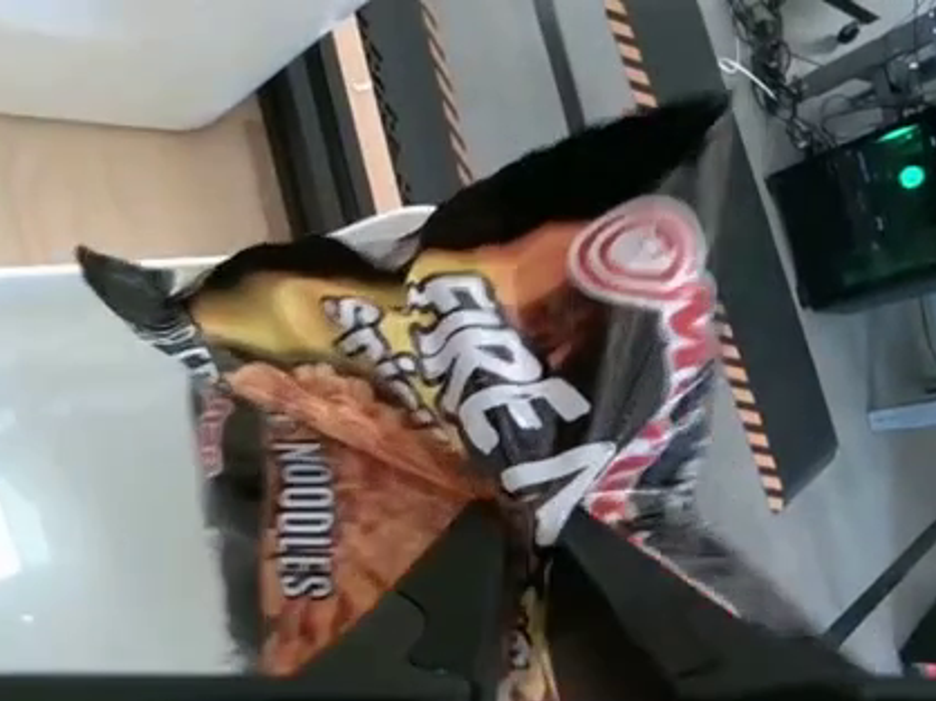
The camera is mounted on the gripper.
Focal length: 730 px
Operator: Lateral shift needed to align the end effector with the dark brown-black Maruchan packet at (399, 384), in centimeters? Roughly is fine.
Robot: 2 cm left
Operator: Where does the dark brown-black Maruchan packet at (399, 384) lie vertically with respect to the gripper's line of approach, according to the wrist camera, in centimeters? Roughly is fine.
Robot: 2 cm up
